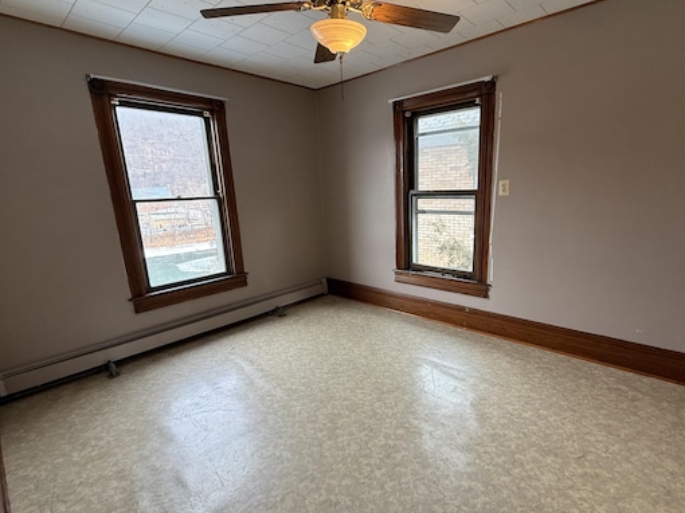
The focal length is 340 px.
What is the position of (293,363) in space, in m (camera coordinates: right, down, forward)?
(-0.38, 0.87, 2.80)

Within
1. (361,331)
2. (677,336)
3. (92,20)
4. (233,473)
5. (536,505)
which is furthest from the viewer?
(361,331)

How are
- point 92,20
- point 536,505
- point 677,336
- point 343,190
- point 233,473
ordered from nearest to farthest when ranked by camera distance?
point 536,505 < point 233,473 < point 677,336 < point 92,20 < point 343,190

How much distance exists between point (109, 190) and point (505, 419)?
3256 mm

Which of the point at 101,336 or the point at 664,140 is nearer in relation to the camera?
the point at 664,140

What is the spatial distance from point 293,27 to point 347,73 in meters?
1.17

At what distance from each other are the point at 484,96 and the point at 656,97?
3.76ft

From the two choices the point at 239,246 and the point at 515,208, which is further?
the point at 239,246

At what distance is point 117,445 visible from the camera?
2.02m

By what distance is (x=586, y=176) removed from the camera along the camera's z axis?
7.64 feet

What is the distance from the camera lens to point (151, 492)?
1.67 metres

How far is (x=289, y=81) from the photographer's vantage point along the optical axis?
12.5 ft

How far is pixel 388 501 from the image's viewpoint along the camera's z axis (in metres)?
1.47

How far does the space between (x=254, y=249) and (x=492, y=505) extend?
3105 millimetres

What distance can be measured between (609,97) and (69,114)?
3.75 m

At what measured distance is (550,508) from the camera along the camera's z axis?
1.35 metres

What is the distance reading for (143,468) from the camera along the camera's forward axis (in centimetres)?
183

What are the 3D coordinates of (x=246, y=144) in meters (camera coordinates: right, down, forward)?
(-0.95, -1.13, 3.64)

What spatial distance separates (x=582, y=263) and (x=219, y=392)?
2.80 m

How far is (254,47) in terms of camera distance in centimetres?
290

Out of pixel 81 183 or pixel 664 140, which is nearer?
pixel 664 140

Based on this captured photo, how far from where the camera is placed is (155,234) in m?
3.17

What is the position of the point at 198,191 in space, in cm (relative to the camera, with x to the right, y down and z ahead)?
(-134, -61, 341)
